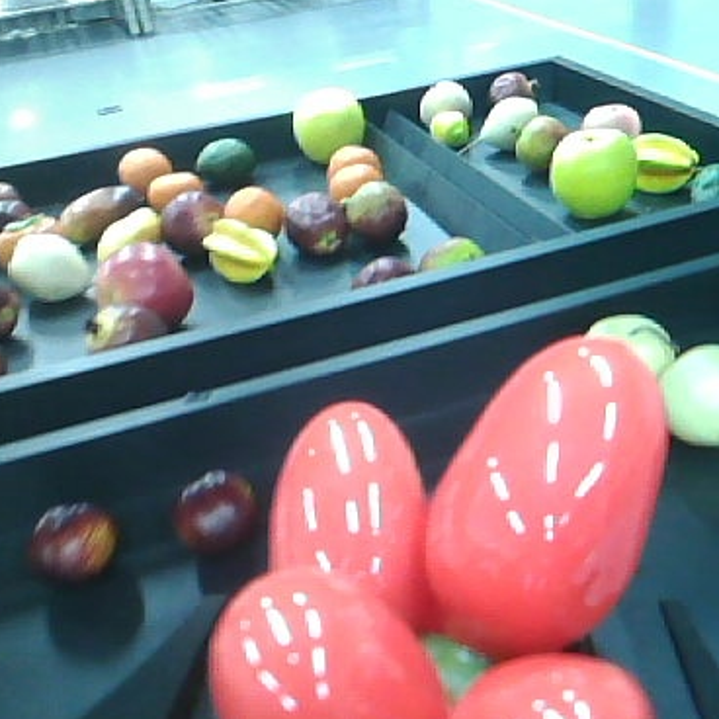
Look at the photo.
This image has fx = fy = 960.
What's the range from the camera to the red fruit located at (544, 499)? A rough figure will do. -> 4 inches.
How wide does the red fruit located at (544, 499) measure? A rough figure will do. -> 1 inch.
